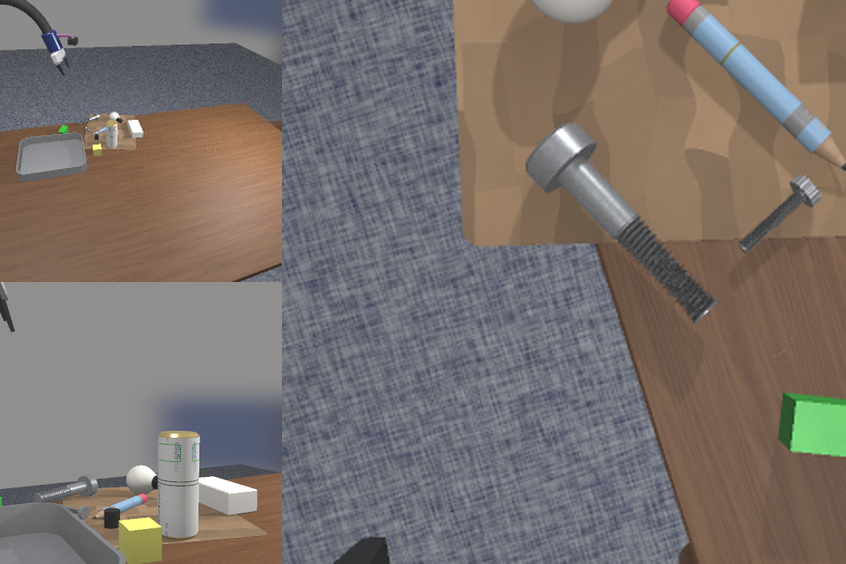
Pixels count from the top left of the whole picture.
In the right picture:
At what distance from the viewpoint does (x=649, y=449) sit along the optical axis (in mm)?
1334

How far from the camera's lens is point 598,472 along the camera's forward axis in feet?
4.41

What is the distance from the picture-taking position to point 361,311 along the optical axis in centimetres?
140.2

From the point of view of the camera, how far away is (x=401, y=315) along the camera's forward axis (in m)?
1.39

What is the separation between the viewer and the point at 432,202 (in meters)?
1.40

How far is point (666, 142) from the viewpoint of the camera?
414 millimetres

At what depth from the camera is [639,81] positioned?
16.42 inches

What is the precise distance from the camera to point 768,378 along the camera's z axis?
403 mm

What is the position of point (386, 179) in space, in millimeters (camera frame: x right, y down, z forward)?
(-320, -185, 1406)

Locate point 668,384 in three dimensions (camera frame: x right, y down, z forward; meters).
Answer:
(0.060, 0.059, 0.410)

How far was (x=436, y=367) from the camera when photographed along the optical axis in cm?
138.4

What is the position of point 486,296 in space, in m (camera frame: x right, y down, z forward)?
(-0.141, 0.029, 1.378)
